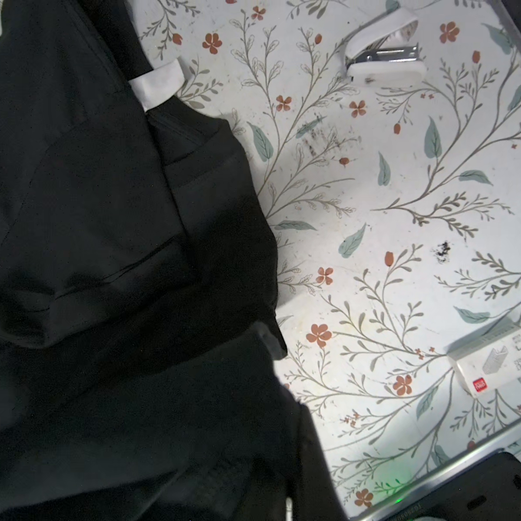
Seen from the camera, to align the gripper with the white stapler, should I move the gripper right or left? Right
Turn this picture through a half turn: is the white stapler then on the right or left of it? Left
